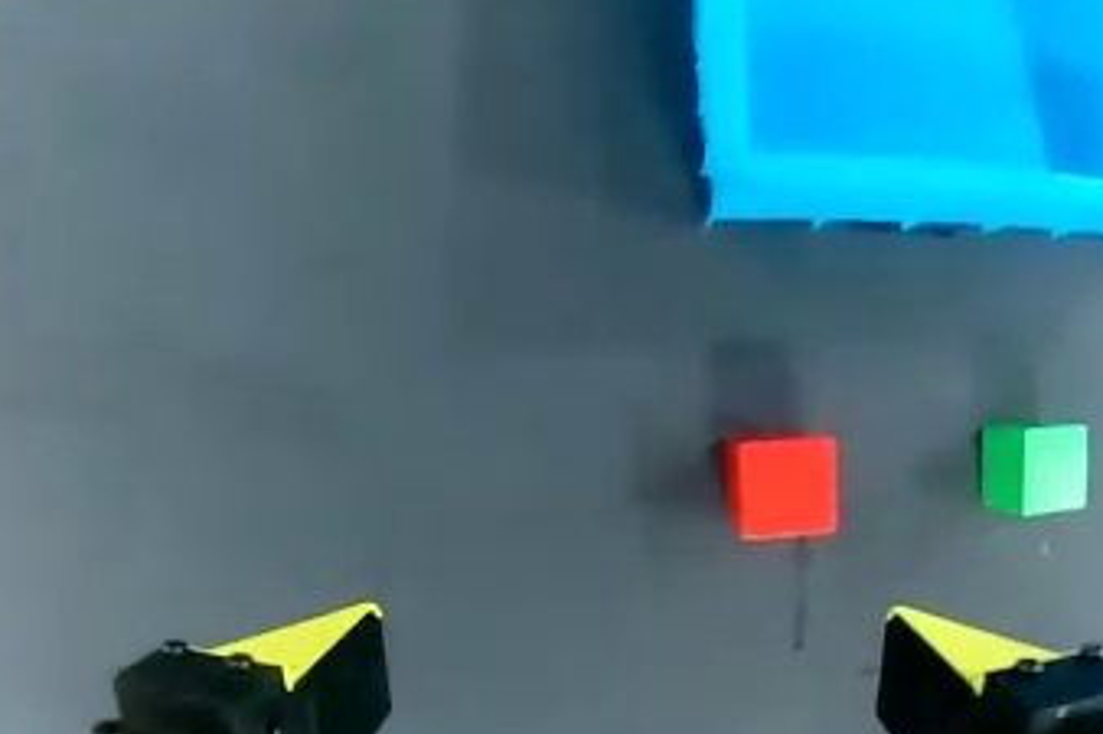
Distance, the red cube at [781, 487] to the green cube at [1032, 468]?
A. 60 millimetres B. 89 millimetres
B

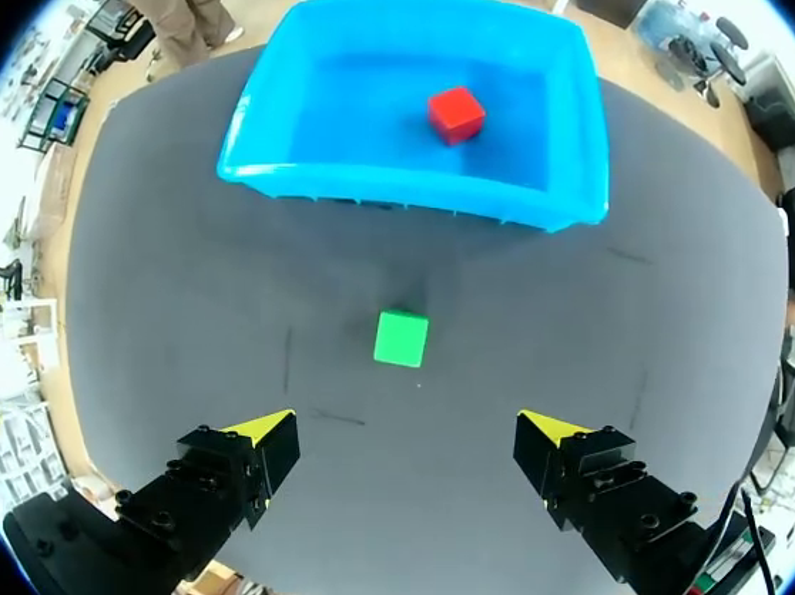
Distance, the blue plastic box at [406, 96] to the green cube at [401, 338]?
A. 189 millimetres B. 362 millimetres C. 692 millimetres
A

